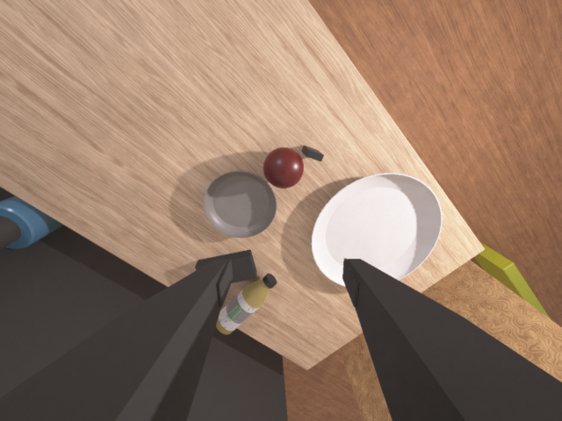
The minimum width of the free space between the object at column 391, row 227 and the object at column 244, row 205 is 0.08 metres.
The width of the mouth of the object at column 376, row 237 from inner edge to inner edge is 0.27 metres.
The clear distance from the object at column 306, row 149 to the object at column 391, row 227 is 0.07 metres.
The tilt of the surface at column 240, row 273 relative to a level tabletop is 0 degrees.
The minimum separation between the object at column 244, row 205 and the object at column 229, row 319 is 0.10 metres.
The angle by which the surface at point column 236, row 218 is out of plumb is 90 degrees.
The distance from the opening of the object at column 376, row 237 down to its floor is 0.02 metres.
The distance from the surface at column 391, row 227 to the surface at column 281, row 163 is 0.29 metres.
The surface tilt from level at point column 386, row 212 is 0 degrees.
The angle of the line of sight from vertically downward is 24 degrees.
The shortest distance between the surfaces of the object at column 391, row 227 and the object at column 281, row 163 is 0.08 metres.
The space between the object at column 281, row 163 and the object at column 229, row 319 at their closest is 0.20 metres.
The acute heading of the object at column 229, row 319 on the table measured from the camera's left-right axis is 48 degrees.
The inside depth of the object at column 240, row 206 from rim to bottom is 0.02 metres.
